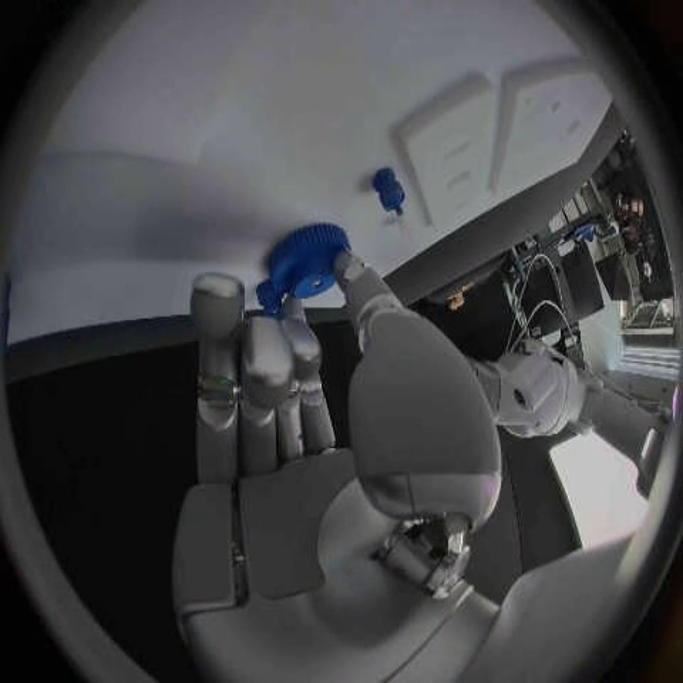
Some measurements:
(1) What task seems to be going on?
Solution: The robot seems to be picking up or placing a blue part at the pale surface.
(2) Find the distance between the gear seen at x=300, y=262 and the camera. A rough figure will do. Answer in a sentence.
Solution: That's 12 cm.
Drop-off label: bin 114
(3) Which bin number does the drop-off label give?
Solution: The drop-off label gives bin 114.
(4) So how far away from us is the spot at x=326, y=232 in this picture? A rough figure will do. Answer in a sentence.
Solution: I'd estimate 11 cm.
(5) What's the range from the camera to the spot at x=252, y=262? A rough figure will do. Answer in a sentence.
Solution: Its depth is about 11 cm.
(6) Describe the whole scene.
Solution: A grey robotic hand reaches toward a pale surface, with a blue toothed part at its fingertips. Another small blue part sits on the surface nearby, next to some raised pale panels. Cables and assorted equipment can be seen in the background on the right.
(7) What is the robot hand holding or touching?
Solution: The robot hand is gripping a blue toothed part that looks like a gear.
(8) I'm wondering how far the gear seen at x=300, y=262 is from the spot at x=326, y=232. A rough figure will do. Tell me briefly.
Solution: roughly 2 cm
